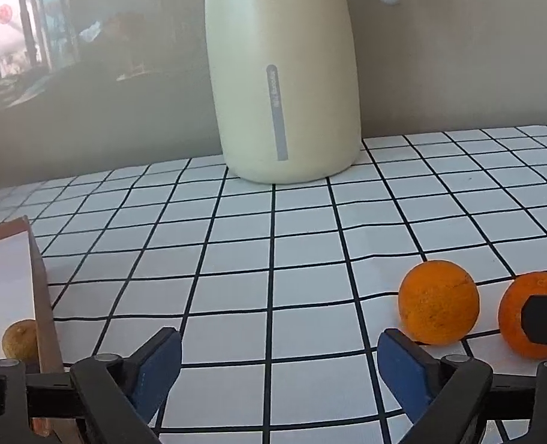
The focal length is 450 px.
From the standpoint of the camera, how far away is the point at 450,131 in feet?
1.530

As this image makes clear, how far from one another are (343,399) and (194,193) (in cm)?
26.0

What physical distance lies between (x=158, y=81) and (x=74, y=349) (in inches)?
13.76

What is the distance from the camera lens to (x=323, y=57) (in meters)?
0.346

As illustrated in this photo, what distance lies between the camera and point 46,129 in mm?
511

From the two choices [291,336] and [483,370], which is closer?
[483,370]

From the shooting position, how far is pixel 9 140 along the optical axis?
517mm

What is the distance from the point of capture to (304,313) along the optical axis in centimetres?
23.3

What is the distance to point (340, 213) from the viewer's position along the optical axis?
329 mm

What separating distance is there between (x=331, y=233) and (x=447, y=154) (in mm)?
181

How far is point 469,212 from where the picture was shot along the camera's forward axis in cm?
30.4

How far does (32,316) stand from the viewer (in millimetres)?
248

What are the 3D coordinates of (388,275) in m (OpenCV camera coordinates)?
(0.067, 0.031, 0.252)

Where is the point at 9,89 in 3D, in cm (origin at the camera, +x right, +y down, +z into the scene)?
(-34.1, -17.2, 48.9)

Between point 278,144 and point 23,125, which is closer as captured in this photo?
point 278,144

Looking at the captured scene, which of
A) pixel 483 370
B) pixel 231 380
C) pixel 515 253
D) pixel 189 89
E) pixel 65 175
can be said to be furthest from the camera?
pixel 65 175

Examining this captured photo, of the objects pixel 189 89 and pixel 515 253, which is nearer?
pixel 515 253

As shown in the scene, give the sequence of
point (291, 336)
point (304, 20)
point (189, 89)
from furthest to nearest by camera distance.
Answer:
point (189, 89) > point (304, 20) > point (291, 336)

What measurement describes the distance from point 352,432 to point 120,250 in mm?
223

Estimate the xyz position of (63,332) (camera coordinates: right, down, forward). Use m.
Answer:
(-0.124, 0.064, 0.239)

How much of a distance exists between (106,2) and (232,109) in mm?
235

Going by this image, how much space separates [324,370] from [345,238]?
119 mm

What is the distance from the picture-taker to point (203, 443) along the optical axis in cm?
16.4
